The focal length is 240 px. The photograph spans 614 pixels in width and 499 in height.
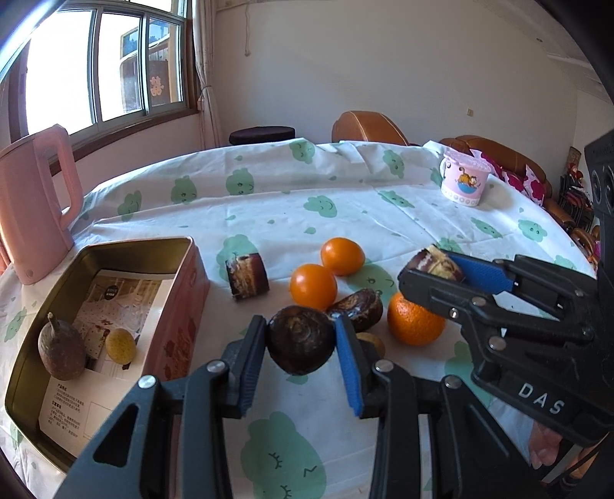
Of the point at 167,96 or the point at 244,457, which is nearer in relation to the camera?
the point at 244,457

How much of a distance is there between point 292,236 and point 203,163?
21.3 cm

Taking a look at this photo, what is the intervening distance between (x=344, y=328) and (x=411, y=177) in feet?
1.317

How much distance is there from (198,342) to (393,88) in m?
2.679

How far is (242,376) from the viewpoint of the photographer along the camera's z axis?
0.244 feet

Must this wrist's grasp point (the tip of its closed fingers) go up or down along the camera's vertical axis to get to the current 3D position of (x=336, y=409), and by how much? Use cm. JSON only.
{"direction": "down", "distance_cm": 5.3}

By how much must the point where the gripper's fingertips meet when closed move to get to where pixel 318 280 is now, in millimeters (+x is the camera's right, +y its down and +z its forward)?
(13, -22, 37)

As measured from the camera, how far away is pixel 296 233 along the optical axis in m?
0.259

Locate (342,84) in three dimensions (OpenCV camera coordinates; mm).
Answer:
(421, -1781, 1824)

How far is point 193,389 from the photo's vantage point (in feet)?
0.207

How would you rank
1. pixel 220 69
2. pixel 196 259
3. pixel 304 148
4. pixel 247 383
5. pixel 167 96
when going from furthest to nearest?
1. pixel 220 69
2. pixel 167 96
3. pixel 304 148
4. pixel 196 259
5. pixel 247 383

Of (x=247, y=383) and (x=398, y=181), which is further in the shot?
(x=398, y=181)

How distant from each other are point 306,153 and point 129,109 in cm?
159.5

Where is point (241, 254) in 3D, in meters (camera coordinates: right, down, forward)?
(-0.058, -0.008, 0.228)

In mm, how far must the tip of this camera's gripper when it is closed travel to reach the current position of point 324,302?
40

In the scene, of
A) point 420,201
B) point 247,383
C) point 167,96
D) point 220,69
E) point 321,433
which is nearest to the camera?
point 247,383

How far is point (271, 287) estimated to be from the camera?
0.198 meters

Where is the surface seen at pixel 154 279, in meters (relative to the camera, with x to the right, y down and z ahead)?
(-0.142, 0.016, 0.197)

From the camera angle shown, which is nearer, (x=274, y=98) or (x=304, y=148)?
(x=304, y=148)

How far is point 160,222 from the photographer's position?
27.8cm

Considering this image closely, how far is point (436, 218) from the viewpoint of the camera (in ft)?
0.982

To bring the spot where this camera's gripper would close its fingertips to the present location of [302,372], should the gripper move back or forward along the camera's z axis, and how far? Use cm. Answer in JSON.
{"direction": "back", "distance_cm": 2.2}

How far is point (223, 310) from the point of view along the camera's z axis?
0.582ft

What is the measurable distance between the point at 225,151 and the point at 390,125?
1226 millimetres

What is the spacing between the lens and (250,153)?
1.157ft

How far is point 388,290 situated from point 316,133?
7.937 ft

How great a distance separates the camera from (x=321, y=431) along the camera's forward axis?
110 mm
